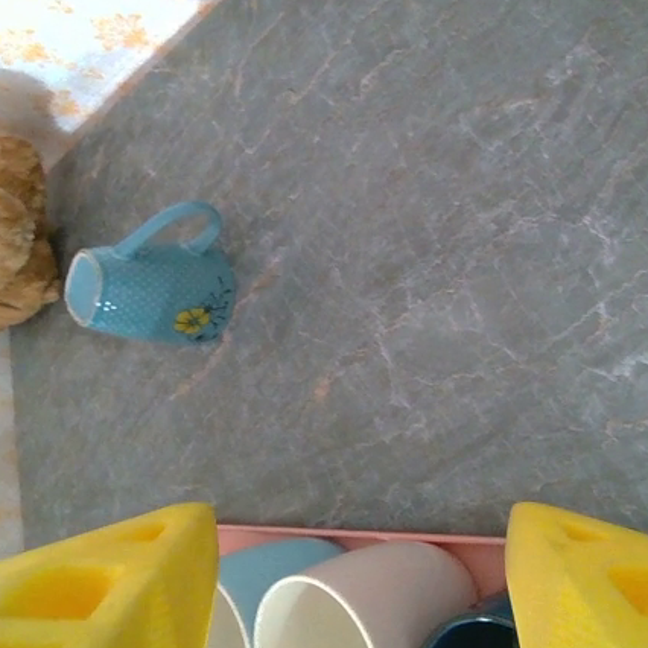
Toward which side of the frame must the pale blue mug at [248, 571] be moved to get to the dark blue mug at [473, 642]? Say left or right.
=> Right.
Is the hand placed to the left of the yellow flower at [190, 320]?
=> No.
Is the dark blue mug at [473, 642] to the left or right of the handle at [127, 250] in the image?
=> Right.
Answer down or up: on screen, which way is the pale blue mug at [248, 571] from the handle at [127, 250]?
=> Down.
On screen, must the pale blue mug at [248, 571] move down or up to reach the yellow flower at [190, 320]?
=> Up.
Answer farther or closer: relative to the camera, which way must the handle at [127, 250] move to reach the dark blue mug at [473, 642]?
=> Closer.
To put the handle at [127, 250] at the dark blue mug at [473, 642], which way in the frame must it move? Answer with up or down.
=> Down.
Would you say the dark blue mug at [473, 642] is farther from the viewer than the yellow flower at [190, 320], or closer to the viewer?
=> Closer.
